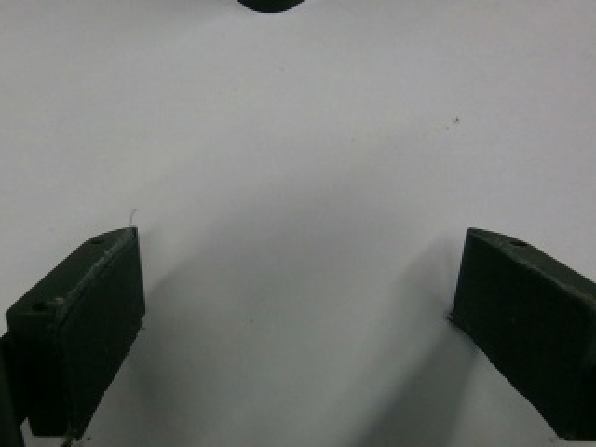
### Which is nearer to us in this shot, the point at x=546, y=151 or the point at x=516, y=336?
The point at x=516, y=336.

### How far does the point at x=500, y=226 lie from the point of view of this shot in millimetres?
124 mm.

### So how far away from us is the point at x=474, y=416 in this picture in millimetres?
99 mm.

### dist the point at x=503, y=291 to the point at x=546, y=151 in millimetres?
81 mm.

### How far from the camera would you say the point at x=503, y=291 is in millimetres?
78 mm.

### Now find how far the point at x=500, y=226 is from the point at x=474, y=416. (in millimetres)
54 mm.

